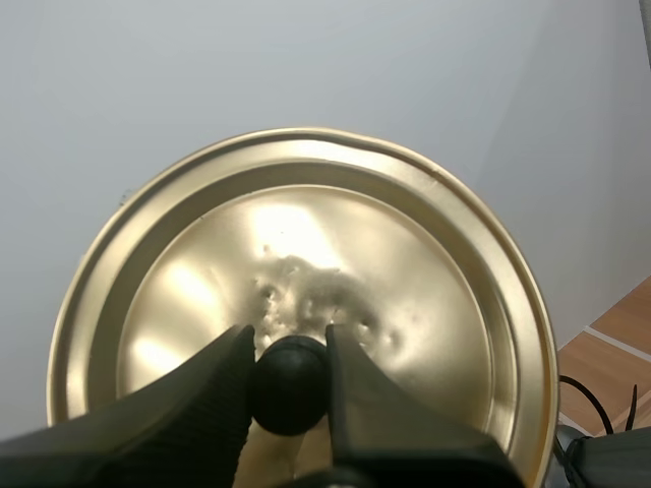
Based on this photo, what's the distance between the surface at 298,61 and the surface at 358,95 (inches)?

Around 3in.

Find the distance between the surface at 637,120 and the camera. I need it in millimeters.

It's roughly 624mm from the lens.

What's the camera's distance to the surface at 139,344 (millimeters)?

Close to 148mm.

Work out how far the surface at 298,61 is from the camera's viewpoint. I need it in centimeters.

That's 44cm.

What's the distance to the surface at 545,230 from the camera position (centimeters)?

Roughly 61cm.

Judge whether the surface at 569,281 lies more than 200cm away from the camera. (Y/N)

N.

